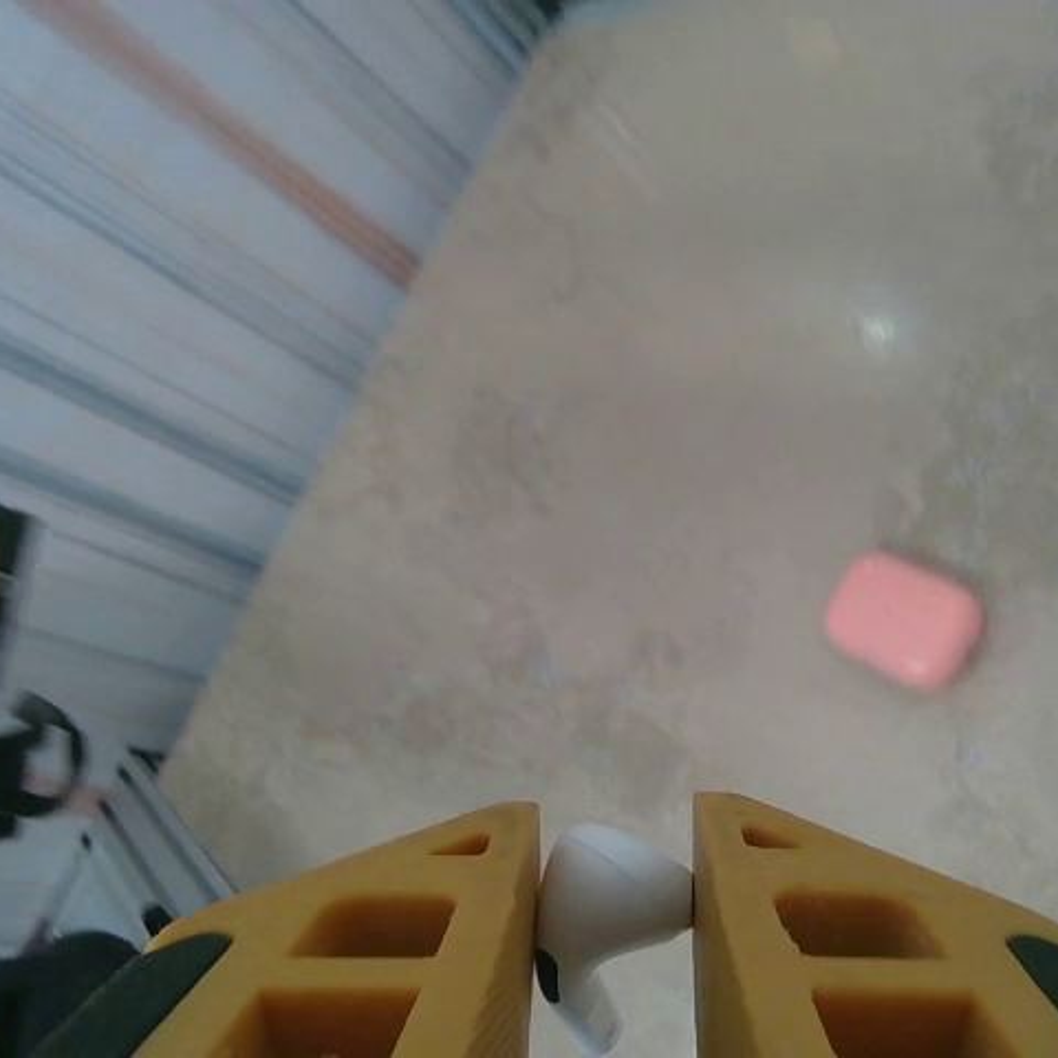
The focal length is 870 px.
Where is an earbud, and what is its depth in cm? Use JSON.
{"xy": [613, 898], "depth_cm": 8.9}
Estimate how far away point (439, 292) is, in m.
0.697
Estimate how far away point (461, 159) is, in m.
0.811
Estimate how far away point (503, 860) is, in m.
0.076
